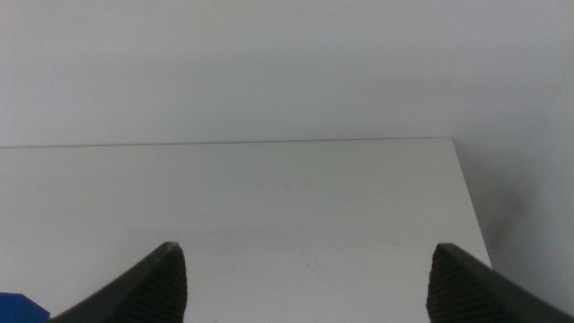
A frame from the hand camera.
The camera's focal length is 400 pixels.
1. right shift needed to reach the blue cube at <22, 309>?
No
2. Determine the axial distance between the fingertips and the blue cube at <22, 309>. In centimetres, please. Round it. Leave out the unit.
21
